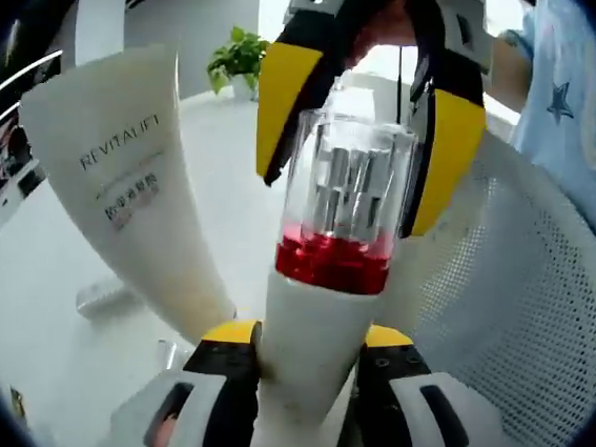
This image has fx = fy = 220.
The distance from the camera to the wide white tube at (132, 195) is 0.06 m.
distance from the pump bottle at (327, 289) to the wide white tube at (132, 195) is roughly 0.07 m
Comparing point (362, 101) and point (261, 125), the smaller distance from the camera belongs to point (261, 125).
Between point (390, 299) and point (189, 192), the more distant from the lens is point (390, 299).
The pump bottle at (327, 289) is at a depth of 0.06 m.
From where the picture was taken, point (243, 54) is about 0.77 m away.
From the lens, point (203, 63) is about 2.09 m away.
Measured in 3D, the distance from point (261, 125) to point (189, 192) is 0.04 m.
